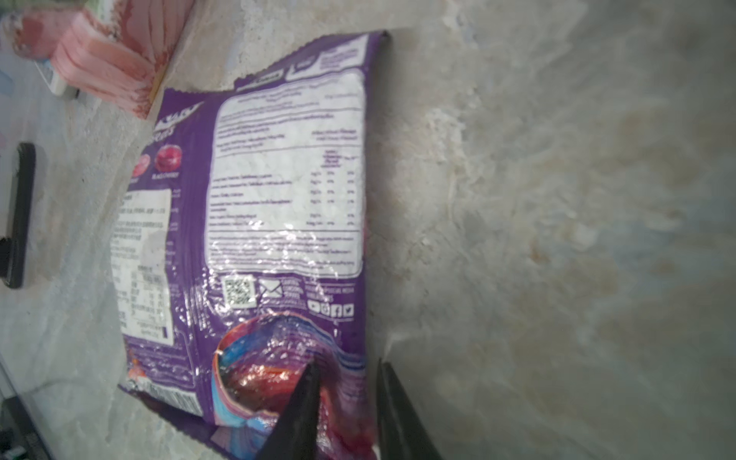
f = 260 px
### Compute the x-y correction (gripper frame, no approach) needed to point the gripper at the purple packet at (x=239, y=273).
In the plane perpendicular to the gripper's axis, the tool must move to align with the purple packet at (x=239, y=273) by 0.037 metres left and 0.034 metres up.

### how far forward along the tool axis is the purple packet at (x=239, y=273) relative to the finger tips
Measured along the approach axis, the fingertips are short of the purple packet at (x=239, y=273) by 0.013 metres.

